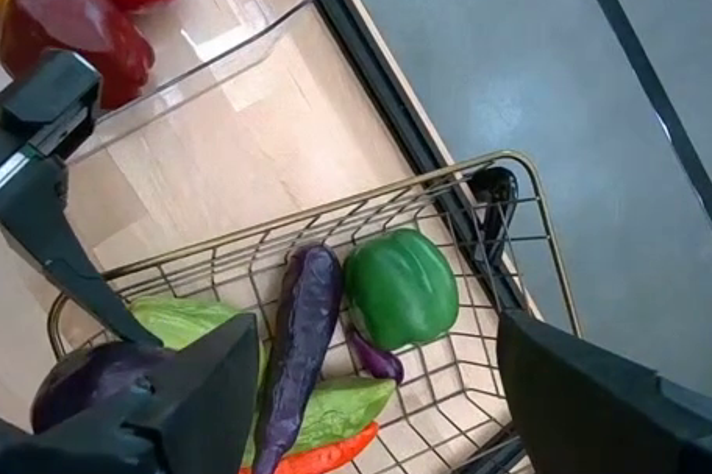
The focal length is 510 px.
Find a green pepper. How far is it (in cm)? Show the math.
Pixel: (403, 290)
Edge pixels: (386, 233), (414, 345)
Size in the image = √((414 - 386)² + (345 - 233)²) = 115 px
Actual size ≈ 7.9 cm
Distance from the camera = focal length · actual size / size in the image = 510 · 7.9 / 115 = 35.0 cm
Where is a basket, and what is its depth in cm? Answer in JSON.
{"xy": [512, 184], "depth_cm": 40.0}
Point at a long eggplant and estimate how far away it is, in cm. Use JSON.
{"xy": [302, 348], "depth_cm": 34.1}
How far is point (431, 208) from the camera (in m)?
0.43
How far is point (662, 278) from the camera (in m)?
1.58
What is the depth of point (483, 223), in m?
0.41
